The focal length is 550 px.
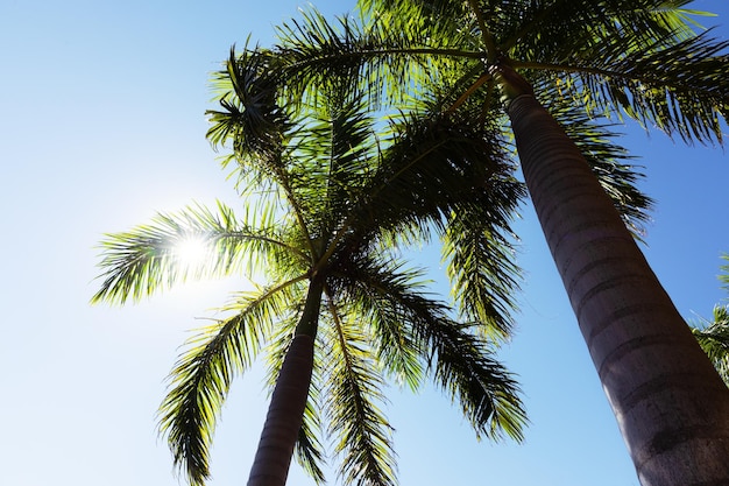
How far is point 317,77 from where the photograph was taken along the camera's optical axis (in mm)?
7273

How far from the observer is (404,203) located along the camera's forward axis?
21.4ft

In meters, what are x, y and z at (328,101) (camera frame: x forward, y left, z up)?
(7.82, 0.51, 2.01)

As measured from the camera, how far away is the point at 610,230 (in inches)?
125

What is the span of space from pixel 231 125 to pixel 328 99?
233 centimetres

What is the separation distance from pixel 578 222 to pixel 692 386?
1.27 metres

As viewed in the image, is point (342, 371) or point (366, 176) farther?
point (342, 371)

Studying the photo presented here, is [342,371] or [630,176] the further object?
[342,371]

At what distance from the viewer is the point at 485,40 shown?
6.45 metres

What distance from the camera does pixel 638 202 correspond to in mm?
7652

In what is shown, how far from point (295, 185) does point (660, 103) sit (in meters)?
4.68

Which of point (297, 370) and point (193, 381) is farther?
point (193, 381)

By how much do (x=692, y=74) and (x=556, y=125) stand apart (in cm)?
225

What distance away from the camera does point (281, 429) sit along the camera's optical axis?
5.98 m

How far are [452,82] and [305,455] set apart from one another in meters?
6.24

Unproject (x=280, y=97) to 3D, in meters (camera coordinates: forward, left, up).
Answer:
(7.16, 1.10, 1.90)

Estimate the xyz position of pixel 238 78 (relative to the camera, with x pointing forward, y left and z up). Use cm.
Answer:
(550, 127, 164)

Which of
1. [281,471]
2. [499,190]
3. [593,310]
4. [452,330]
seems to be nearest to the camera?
[593,310]

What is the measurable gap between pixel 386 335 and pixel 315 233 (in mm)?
2176

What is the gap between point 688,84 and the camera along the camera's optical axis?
5754mm

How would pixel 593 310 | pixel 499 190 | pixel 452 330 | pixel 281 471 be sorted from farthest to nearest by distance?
pixel 452 330 → pixel 499 190 → pixel 281 471 → pixel 593 310

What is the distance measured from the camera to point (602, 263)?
294 centimetres

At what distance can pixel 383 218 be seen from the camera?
688cm
